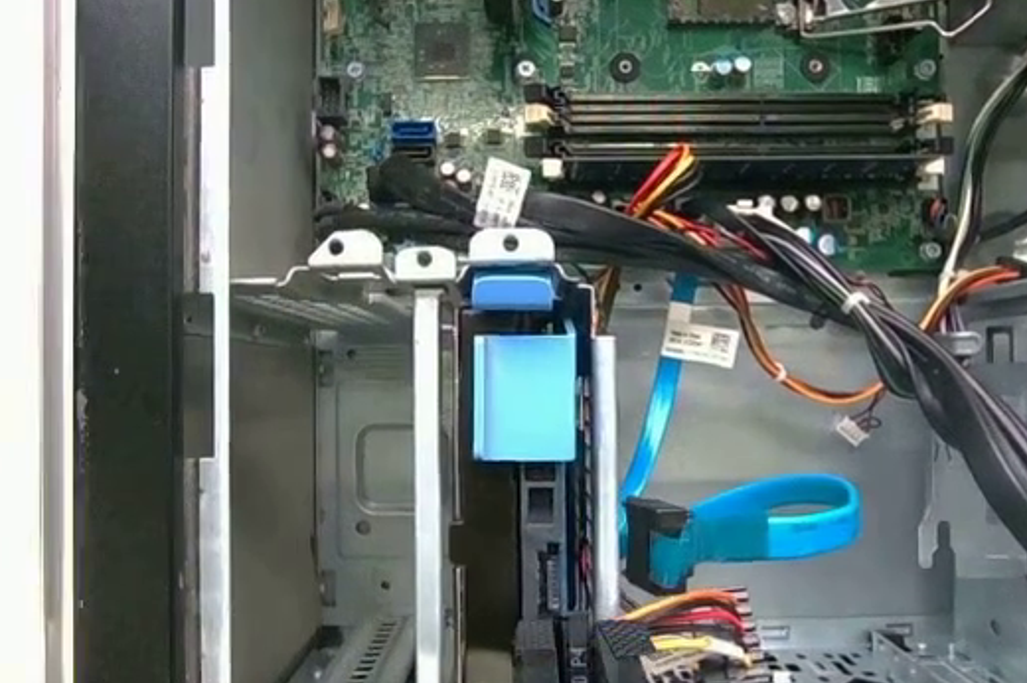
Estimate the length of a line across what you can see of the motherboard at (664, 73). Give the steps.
True span ~ 24.3 cm
Edges: (318, 73), (941, 73)
Span in the image = 941 - 318 = 623 px
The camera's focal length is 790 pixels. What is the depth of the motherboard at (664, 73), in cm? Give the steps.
Depth = focal length * true span / span in the image = 790 * 24.3 / 623 = 30.8 cm
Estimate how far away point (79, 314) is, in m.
0.15
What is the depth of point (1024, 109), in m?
0.31
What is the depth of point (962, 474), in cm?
26.1
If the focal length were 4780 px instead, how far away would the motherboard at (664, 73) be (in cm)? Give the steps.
Depth = focal length * true span / span in the image = 4780 * 24.3 / 623 = 186.4 cm
